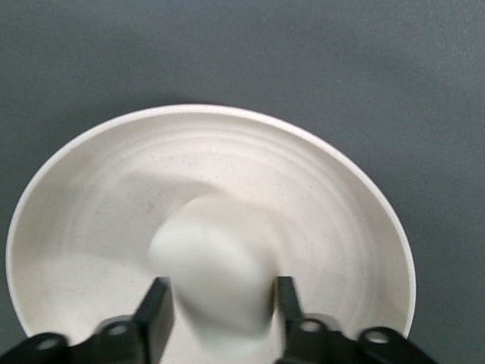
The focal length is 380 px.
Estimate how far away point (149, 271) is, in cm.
20.8
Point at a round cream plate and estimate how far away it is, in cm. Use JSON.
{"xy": [89, 195], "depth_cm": 18.1}
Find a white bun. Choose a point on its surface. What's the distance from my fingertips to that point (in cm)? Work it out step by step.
Where the fingertips would meet: pixel (224, 313), depth: about 16.4 cm
White bun: pixel (212, 259), depth: about 16.6 cm
Ahead = object depth - fingertip depth = 16.6 - 16.4 = 0.2 cm
Right of the fingertips: about -0.5 cm
Down from the fingertips: about -2.3 cm
Distance = sqrt(ahead^2 + right^2 + down^2) = sqrt(0.2^2 + (-0.5)^2 + (-2.3)^2) = 2.4 cm
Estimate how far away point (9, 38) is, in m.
0.172
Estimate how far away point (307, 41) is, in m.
0.164
